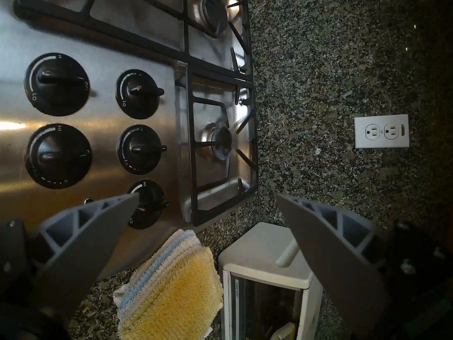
<question>The location of the steel stove near (6, 109): how do I move the black knob near (58, 83) there, using the camera's left/right, up/down and forward/back? Report lengths in millimeters. Count left and up and forward as positive. Return JSON.</question>
<answer>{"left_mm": 37, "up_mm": -30, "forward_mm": -33}</answer>
<question>Is the black knob less than 90 mm wide? Return JSON.</question>
<answer>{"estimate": true}</answer>
